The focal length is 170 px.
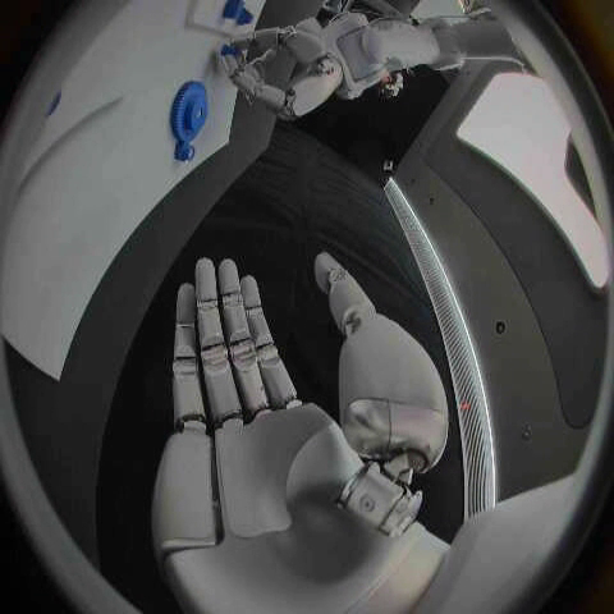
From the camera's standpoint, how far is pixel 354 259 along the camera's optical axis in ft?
3.669

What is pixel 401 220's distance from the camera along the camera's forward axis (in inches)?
92.92

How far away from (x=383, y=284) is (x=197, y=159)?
123.0cm

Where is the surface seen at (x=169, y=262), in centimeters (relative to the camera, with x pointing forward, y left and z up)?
(23.7, 22.8, 5.9)

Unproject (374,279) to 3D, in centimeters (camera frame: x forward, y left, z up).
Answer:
(113.5, -49.8, 14.8)

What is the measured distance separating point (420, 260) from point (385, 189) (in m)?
1.796

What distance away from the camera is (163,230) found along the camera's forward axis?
0.192 metres

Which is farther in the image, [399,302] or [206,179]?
[399,302]

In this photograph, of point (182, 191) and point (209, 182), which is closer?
point (182, 191)

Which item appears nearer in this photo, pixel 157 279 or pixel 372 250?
pixel 157 279

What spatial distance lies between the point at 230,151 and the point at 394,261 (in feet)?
5.139

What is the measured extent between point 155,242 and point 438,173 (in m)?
2.799

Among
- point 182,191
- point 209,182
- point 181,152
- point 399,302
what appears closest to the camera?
point 181,152

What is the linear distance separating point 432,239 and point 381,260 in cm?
100.2

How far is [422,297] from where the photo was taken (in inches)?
58.30

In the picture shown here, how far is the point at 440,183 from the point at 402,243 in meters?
0.877

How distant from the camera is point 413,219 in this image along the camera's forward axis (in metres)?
2.065

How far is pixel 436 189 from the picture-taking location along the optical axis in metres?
1.628

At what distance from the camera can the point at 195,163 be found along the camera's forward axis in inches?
7.62

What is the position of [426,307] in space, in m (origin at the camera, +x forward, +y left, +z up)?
(1.421, -1.206, -0.013)

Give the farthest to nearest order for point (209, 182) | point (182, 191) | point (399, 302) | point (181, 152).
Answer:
point (399, 302) → point (209, 182) → point (182, 191) → point (181, 152)

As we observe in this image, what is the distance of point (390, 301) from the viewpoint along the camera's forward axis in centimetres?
112.2

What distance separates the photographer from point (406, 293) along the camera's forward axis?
131.1 cm
